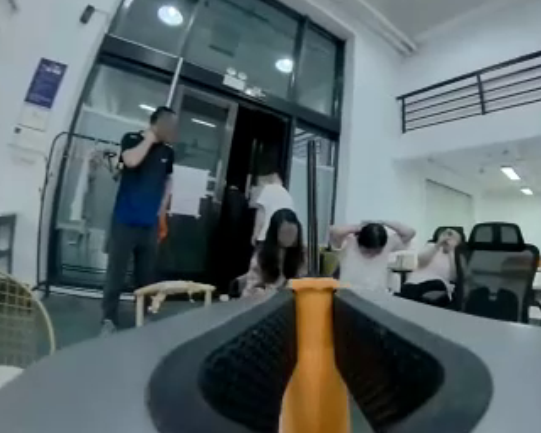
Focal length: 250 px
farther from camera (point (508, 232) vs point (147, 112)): Point (147, 112).
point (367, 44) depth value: 3.59 m.
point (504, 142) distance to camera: 2.45 m.
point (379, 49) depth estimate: 3.74 m.
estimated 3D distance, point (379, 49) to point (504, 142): 2.78 m.
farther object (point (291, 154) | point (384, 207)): Point (384, 207).
